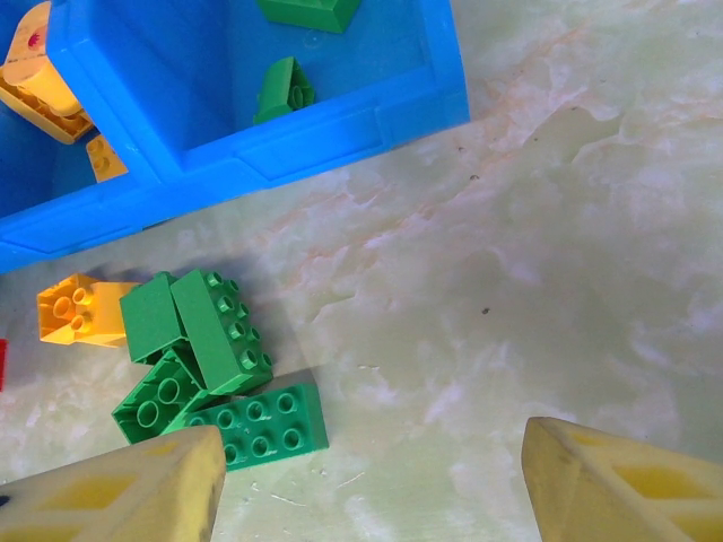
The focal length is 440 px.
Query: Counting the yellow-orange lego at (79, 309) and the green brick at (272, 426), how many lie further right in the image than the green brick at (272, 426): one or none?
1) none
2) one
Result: 1
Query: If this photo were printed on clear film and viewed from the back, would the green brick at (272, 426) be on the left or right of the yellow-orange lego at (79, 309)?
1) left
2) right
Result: 1
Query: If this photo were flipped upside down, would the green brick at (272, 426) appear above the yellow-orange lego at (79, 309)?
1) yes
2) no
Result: 1
